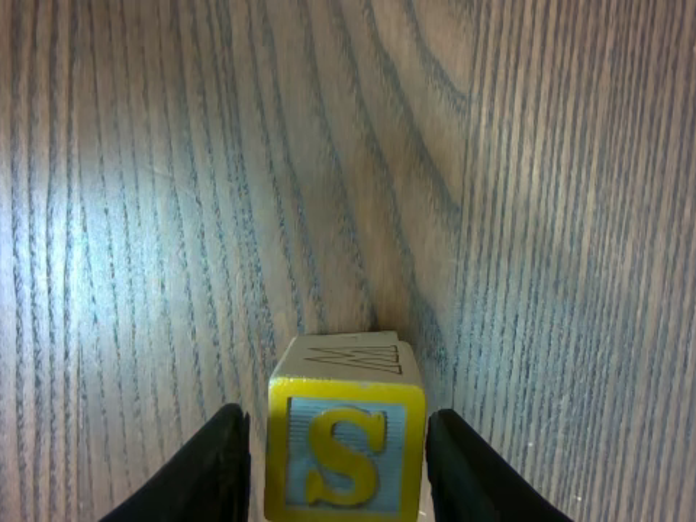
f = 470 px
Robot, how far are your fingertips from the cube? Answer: 0.6in
